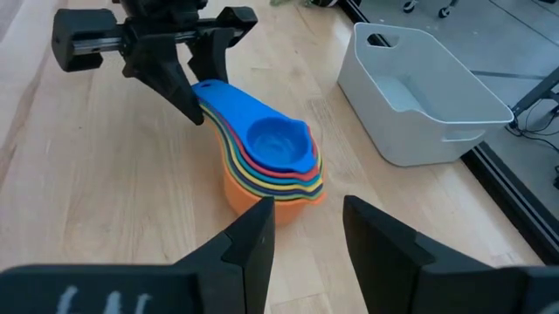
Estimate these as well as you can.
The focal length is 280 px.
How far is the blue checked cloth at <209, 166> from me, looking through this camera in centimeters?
There isn't a blue checked cloth in this view.

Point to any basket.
<419, 87>

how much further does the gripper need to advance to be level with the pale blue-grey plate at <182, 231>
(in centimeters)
I can't answer that: there isn't a pale blue-grey plate in the photo.

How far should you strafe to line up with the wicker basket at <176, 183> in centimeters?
No wicker basket in view, so I can't say.

